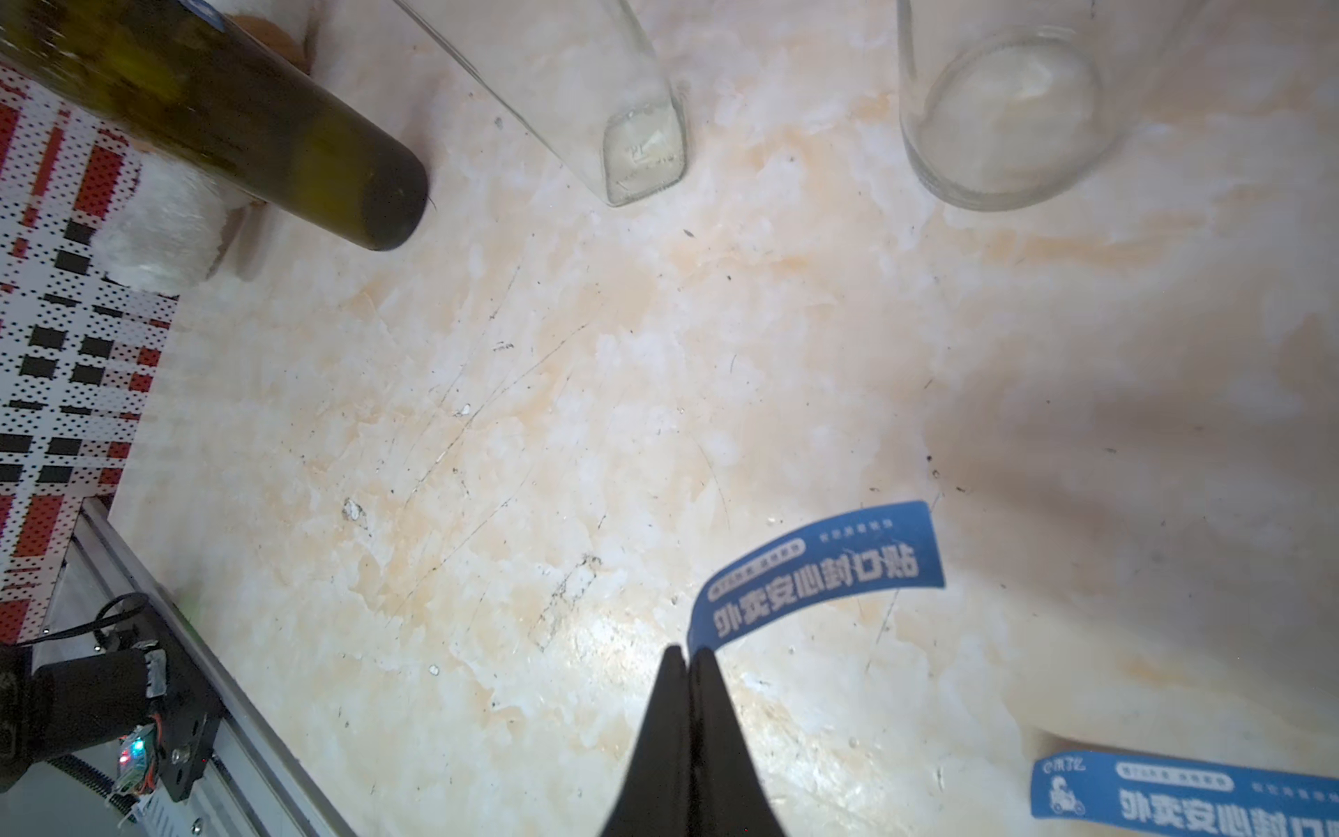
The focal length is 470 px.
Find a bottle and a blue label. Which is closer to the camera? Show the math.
Bottle: pixel (160, 65), depth ≈ 22.7 cm
Blue label: pixel (1151, 794), depth ≈ 14.2 cm
Comparison: 14.2 < 22.7
Closer to the camera: blue label
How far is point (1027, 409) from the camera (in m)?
0.17
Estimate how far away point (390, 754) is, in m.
0.28
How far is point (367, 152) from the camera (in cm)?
31.0
